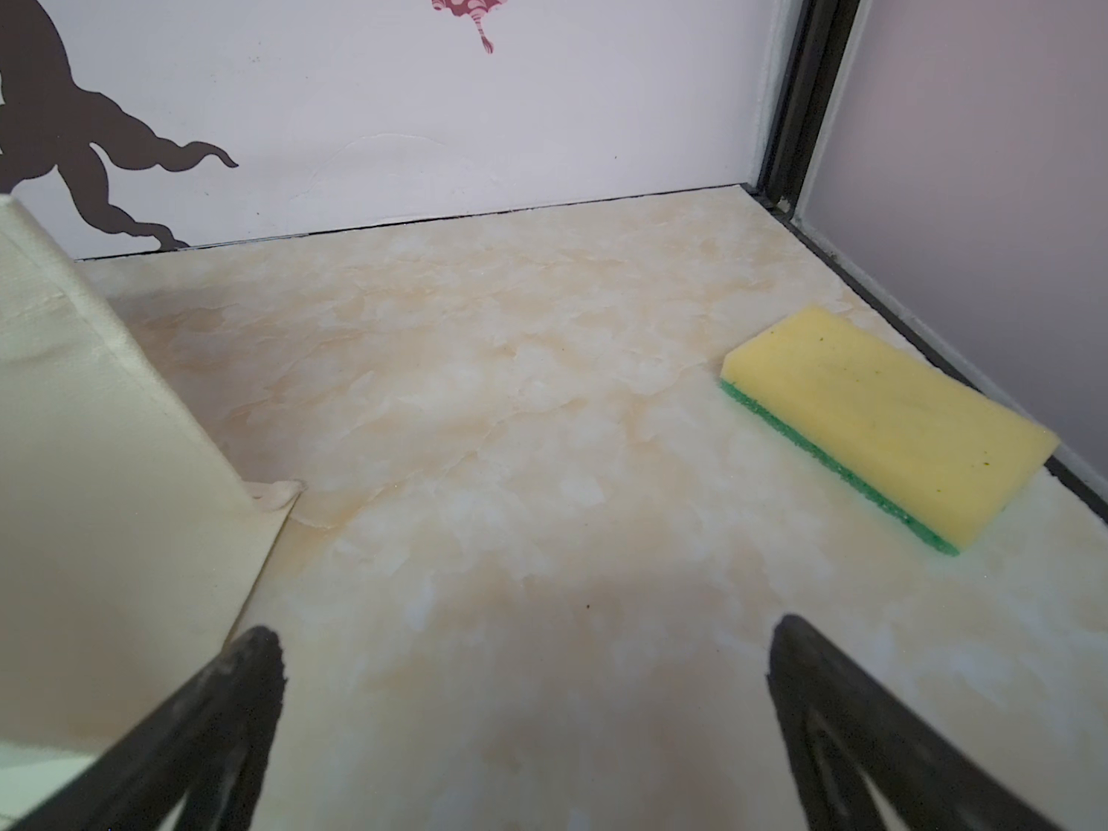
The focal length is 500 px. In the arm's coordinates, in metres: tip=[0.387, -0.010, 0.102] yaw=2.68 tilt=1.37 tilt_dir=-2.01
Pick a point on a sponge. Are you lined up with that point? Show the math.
Sponge: pixel (887, 427)
Going straight down, the gripper lands at: (546, 800)
Gap right in the picture ≈ 0.155 m
Gap up in the picture ≈ 0.119 m
Picture right, in the arm's axes = (cos(yaw), sin(yaw)) = (cos(2.68), sin(2.68)) = (-0.895, 0.445)
Picture up, in the arm's axes = (-sin(yaw), cos(yaw)) = (-0.445, -0.895)
Move = gap right * picture right + gap up * picture up = 0.155 * (-0.895, 0.445) + 0.119 * (-0.445, -0.895) = (-0.192, -0.038) m
Goal = tip + move = (0.387, -0.010) + (-0.192, -0.038) = (0.195, -0.048) m
Distance to move = sqrt((-0.192)^2 + (-0.038)^2) = 0.196 m
Lined up (within 0.02 m)? 0.196 >= 0.02, so no
